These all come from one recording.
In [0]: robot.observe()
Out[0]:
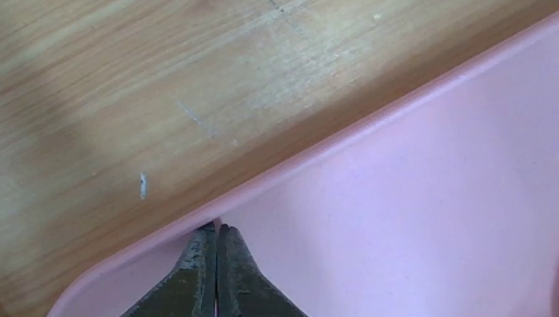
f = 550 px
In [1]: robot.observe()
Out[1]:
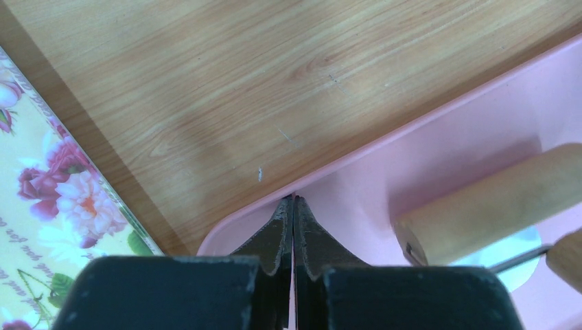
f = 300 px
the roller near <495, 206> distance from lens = 6 inches
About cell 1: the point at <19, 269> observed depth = 5 inches
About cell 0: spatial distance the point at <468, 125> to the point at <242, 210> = 3 inches
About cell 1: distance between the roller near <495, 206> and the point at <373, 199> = 2 inches
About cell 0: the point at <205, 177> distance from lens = 6 inches
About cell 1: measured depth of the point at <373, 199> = 6 inches
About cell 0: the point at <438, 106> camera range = 6 inches
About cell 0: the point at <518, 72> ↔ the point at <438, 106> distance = 1 inch
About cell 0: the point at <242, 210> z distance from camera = 6 inches
